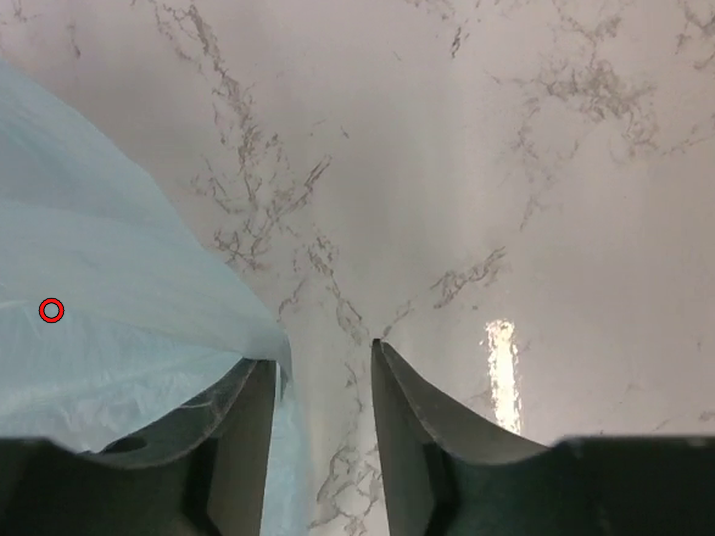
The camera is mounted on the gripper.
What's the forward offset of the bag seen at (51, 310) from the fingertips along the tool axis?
~6.4 cm
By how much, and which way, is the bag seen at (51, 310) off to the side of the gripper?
13.6 cm left
